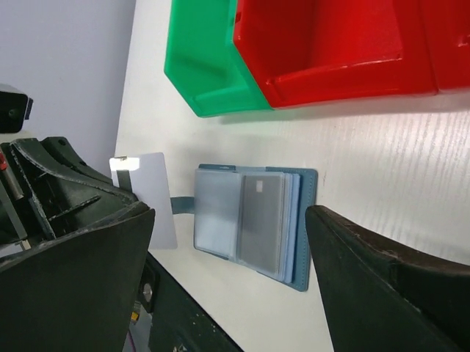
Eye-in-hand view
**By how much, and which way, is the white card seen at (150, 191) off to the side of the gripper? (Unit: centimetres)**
6.9 cm left

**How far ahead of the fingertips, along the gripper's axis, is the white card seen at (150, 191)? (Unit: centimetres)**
6.8 cm

